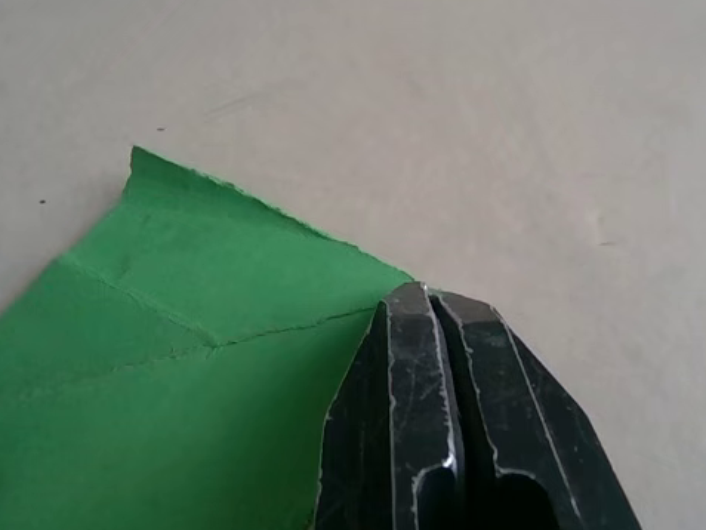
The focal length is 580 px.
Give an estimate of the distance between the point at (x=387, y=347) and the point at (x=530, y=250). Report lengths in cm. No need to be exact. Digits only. 6
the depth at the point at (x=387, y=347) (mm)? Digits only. 71
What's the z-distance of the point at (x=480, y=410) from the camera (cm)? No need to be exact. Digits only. 6
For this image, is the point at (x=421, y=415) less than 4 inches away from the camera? yes
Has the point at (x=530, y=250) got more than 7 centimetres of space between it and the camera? yes
